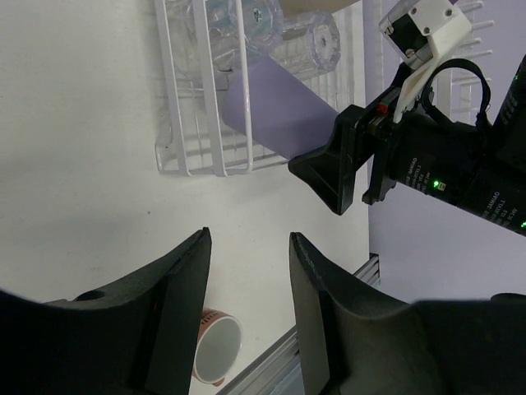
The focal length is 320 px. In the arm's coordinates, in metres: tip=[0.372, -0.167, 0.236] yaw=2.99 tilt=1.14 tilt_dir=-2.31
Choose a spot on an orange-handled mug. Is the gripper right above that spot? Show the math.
Orange-handled mug: at (215, 346)
Going straight down, the gripper lands at: (69, 212)
Offset right in the picture ~ 0.131 m
Offset up in the picture ~ -0.154 m
Picture right, in the arm's axes = (cos(yaw), sin(yaw)) = (cos(2.99), sin(2.99)) = (-0.989, 0.151)
Picture up, in the arm's axes = (-sin(yaw), cos(yaw)) = (-0.151, -0.989)
Move = offset right * picture right + offset up * picture up = 0.131 * (-0.989, 0.151) + (-0.154) * (-0.151, -0.989) = (-0.106, 0.172) m
Goal = tip + move = (0.372, -0.167) + (-0.106, 0.172) = (0.266, 0.005) m
Distance to move = sqrt((-0.106)**2 + 0.172**2) = 0.202 m
Lined up (within 0.02 m)? 0.202 >= 0.02, so no
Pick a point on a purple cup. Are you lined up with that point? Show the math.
Purple cup: at (275, 111)
Going straight down, the gripper lands at: (69, 212)
Offset right in the picture ~ 0.149 m
Offset up in the picture ~ 0.102 m
Picture right, in the arm's axes = (cos(yaw), sin(yaw)) = (cos(2.99), sin(2.99)) = (-0.989, 0.151)
Picture up, in the arm's axes = (-sin(yaw), cos(yaw)) = (-0.151, -0.989)
Move = offset right * picture right + offset up * picture up = 0.149 * (-0.989, 0.151) + 0.102 * (-0.151, -0.989) = (-0.163, -0.078) m
Goal = tip + move = (0.372, -0.167) + (-0.163, -0.078) = (0.209, -0.245) m
Distance to move = sqrt((-0.163)**2 + (-0.078)**2) = 0.181 m
Lined up (within 0.02 m)? 0.181 >= 0.02, so no
